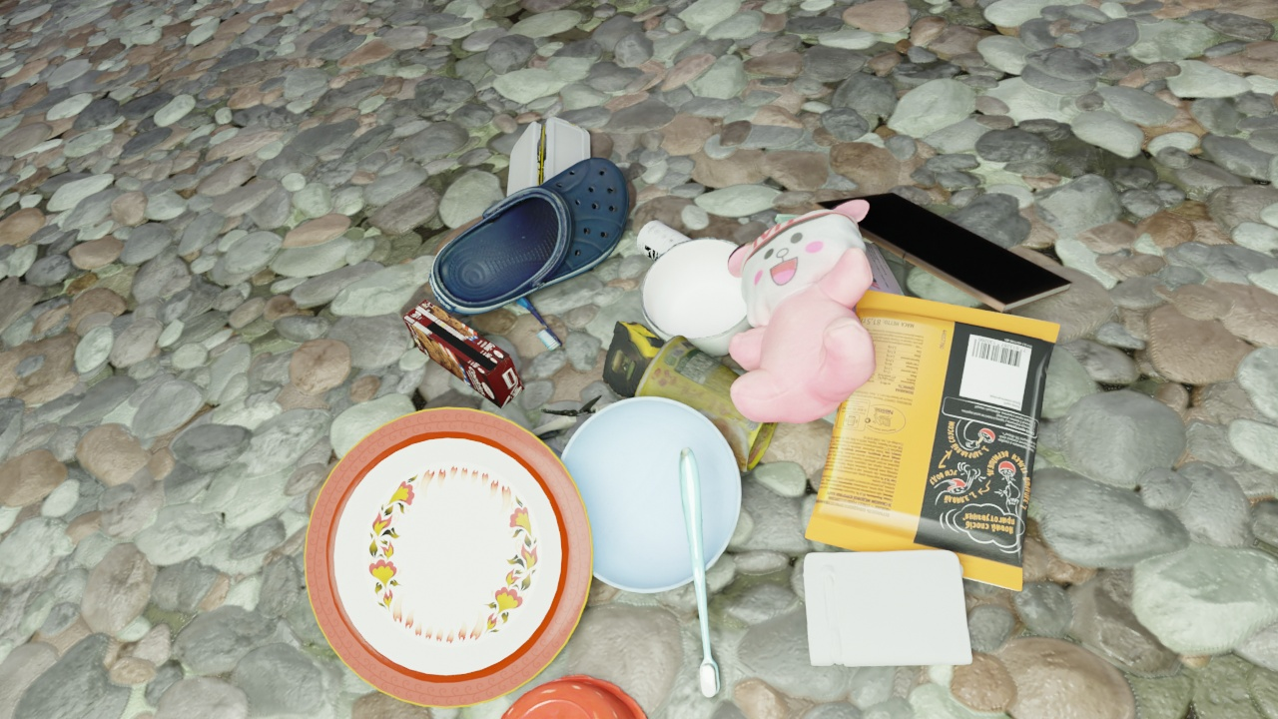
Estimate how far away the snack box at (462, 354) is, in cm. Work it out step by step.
Edges: (407, 311), (519, 392)
Physical size across the line of sight ≈ 14.0 cm
Apparent size = sqrt((519 - 407)^2 + (392 - 311)^2) = 138 px
Focal length ≈ 920 px
Depth = focal length * physical size / apparent size = 920 * 14.0 / 138 = 93.3 cm
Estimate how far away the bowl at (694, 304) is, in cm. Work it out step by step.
Edges: (712, 238), (712, 355)
Physical size across the line of sight ≈ 11.3 cm
Apparent size = 355 - 238 = 117 px
Depth = focal length * physical size / apparent size = 920 * 11.3 / 117 = 88.9 cm
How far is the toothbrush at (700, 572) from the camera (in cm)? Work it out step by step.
Edges: (686, 447), (711, 698)
Physical size across the line of sight ≈ 18.6 cm
Apparent size = sqrt((711 - 686)^2 + (698 - 447)^2) = 252 px
Depth = focal length * physical size / apparent size = 920 * 18.6 / 252 = 67.9 cm
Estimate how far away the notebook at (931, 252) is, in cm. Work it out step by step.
Edges: (835, 200), (1037, 300)
Physical size across the line of sight ≈ 21.4 cm
Apparent size = sqrt((1037 - 835)^2 + (300 - 200)^2) = 225 px
Depth = focal length * physical size / apparent size = 920 * 21.4 / 225 = 87.5 cm
